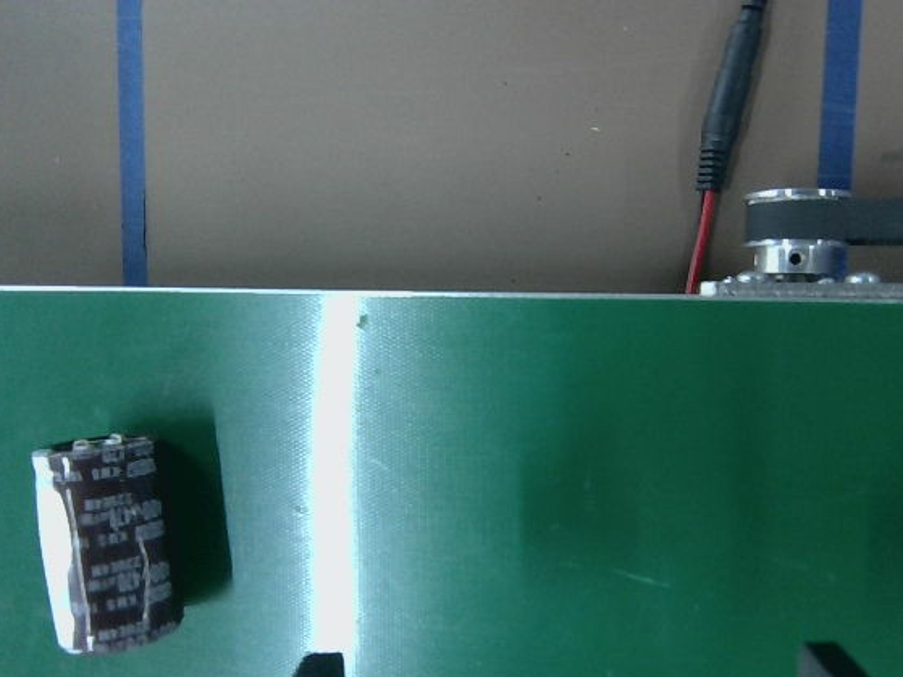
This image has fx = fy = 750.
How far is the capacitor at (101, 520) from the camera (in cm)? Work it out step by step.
Physical span ≈ 5.6 cm
Opposite edges: (88, 439), (123, 650)
Span in pixels = √((123 − 88)² + (650 − 439)²) = 214 px
Depth = focal length × physical span ÷ span in pixels = 750 × 5.6 ÷ 214 = 19.6 cm
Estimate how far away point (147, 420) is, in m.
0.208
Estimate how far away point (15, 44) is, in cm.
27.8
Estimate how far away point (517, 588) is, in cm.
19.2
